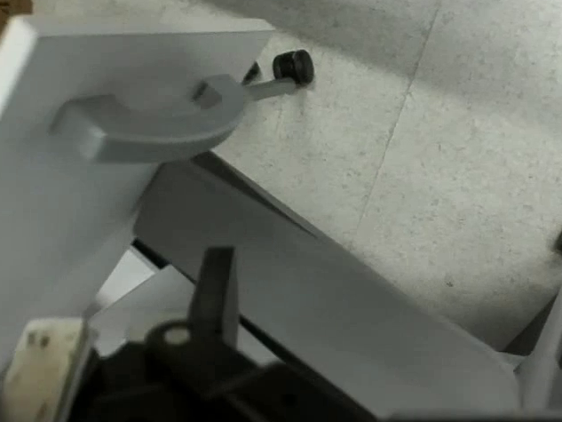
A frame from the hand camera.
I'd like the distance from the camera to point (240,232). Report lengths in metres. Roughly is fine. about 0.38 m
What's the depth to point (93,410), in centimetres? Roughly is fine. about 10 cm
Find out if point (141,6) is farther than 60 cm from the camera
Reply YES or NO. YES
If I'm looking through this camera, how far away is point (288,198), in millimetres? about 1054 mm
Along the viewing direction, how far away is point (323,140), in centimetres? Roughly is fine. about 101 cm
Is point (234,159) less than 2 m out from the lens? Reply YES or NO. YES
